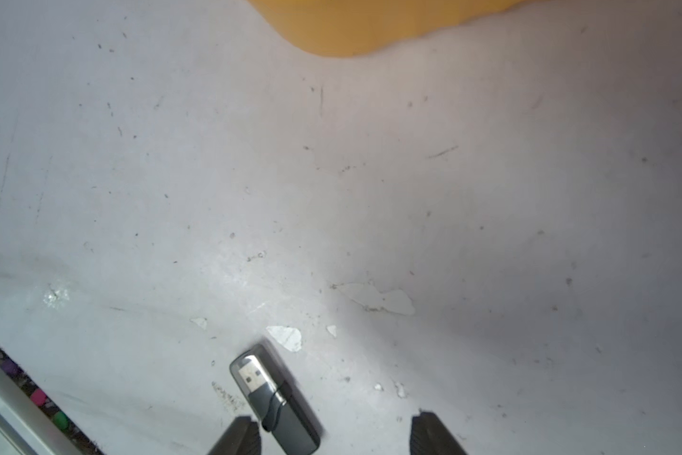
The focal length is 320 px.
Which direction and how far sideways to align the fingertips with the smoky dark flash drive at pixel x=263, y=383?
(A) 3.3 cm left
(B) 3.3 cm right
(A)
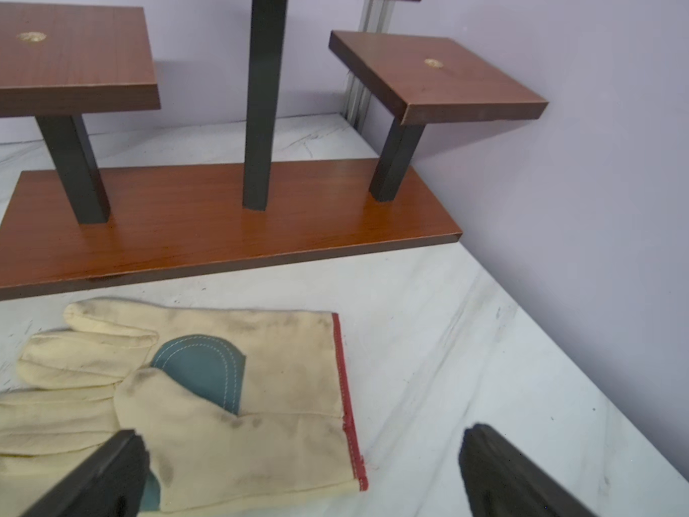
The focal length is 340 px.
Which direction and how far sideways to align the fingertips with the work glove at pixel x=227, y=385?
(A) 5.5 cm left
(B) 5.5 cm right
(A)
